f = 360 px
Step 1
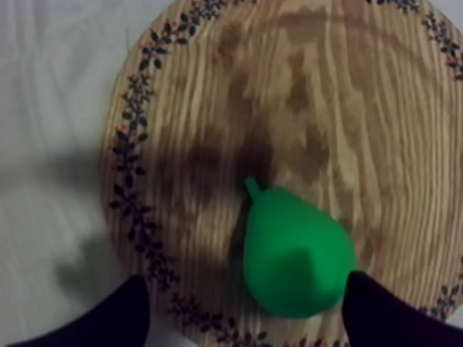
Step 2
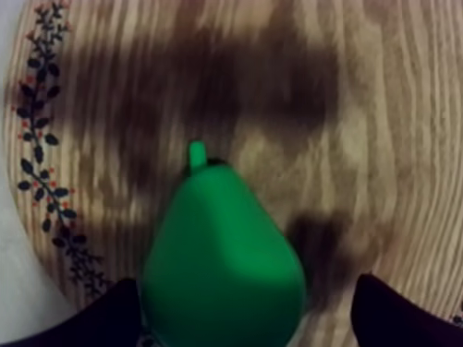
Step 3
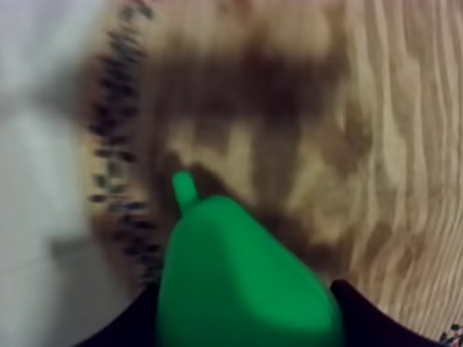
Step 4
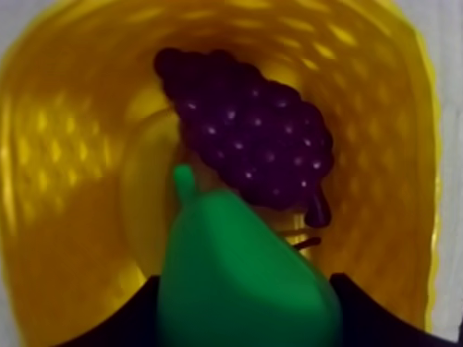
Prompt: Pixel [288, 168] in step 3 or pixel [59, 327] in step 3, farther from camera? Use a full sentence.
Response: Comparing pixel [59, 327] in step 3 and pixel [288, 168] in step 3, the more distant object is pixel [59, 327] in step 3.

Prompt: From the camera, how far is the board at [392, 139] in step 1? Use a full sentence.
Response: The board at [392, 139] in step 1 has a depth from the camera of 25.3 cm.

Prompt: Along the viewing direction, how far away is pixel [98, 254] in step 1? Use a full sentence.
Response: From the lens, pixel [98, 254] in step 1 is about 26.4 cm away.

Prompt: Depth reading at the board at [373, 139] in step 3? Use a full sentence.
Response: From where the picture was taken, the board at [373, 139] in step 3 is about 19.1 cm away.

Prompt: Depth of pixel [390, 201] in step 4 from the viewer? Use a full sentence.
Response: The camera is separated from pixel [390, 201] in step 4 by 16.1 cm.

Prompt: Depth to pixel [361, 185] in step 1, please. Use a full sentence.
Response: Along the camera's viewing axis, pixel [361, 185] in step 1 is 25.4 cm out.

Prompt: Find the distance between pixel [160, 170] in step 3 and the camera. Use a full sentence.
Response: From the lens, pixel [160, 170] in step 3 is about 20.2 cm away.

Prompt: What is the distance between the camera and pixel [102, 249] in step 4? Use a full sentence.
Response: The camera is separated from pixel [102, 249] in step 4 by 20.9 cm.

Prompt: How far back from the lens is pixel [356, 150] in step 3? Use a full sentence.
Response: The camera sees pixel [356, 150] in step 3 at a depth of 19.4 cm.

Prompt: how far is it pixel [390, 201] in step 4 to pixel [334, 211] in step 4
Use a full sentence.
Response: The straight-line distance between pixel [390, 201] in step 4 and pixel [334, 211] in step 4 is 5.2 cm.

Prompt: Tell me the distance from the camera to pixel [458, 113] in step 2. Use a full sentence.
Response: Pixel [458, 113] in step 2 has a depth from the camera of 16.3 cm.

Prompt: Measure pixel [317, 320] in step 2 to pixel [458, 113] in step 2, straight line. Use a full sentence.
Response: From pixel [317, 320] in step 2 to pixel [458, 113] in step 2 it is 14.2 cm.

